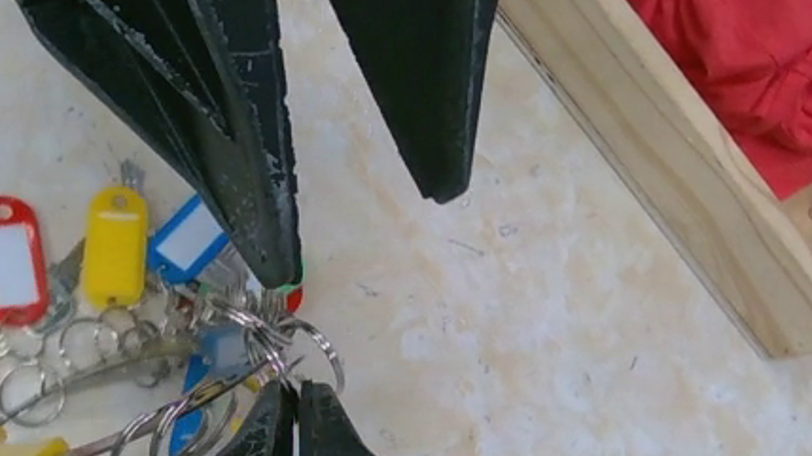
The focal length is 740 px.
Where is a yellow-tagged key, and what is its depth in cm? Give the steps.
Position in the image: (118, 224)
Endpoints: (115, 188), (115, 305)
Span in pixels = 305 - 188 = 117 px
Actual span ≈ 4.4 cm
Depth = focal length · actual span / span in pixels = 740 · 4.4 / 117 = 27.8 cm
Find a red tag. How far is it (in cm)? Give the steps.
Position in the image: (8, 246)
Endpoints: (1, 196), (19, 324)
Span in pixels = √((19 - 1)² + (324 - 196)²) = 129 px
Actual span ≈ 4.7 cm
Depth = focal length · actual span / span in pixels = 740 · 4.7 / 129 = 27.0 cm
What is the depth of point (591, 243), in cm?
36.8
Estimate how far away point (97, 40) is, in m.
0.154
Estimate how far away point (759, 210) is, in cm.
34.2
